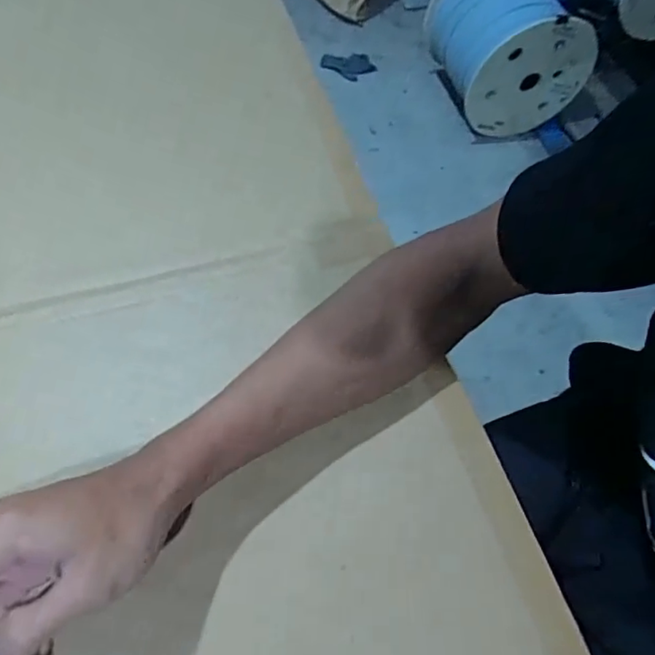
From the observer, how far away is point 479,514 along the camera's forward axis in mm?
380

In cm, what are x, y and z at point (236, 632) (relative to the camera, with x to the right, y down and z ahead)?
(-5.4, 18.0, 34.1)

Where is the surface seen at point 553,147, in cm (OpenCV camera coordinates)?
(64.0, -51.0, 162.4)

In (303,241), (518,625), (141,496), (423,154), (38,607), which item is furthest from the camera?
(423,154)

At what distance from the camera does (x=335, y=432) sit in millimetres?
398

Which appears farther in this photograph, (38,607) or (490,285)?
(490,285)

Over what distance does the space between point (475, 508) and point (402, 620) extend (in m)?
0.084

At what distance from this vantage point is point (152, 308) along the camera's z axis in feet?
1.459

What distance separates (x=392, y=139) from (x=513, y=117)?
32.8cm

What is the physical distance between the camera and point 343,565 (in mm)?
364

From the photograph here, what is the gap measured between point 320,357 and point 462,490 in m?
0.134

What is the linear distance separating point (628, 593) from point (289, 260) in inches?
13.22

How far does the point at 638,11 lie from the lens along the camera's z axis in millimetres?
1388

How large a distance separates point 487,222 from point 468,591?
0.772 ft

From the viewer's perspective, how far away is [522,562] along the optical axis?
369 mm

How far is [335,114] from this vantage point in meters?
1.593

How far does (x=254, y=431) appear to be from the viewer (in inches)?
13.34

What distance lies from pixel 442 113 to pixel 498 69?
0.723 feet

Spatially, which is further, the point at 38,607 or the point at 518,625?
the point at 518,625

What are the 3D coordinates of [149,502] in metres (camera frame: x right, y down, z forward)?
(-0.093, 0.091, 0.298)

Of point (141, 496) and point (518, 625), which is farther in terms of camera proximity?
point (518, 625)

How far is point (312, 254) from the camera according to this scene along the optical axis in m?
0.470

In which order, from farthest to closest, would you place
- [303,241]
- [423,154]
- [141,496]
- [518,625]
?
1. [423,154]
2. [303,241]
3. [518,625]
4. [141,496]
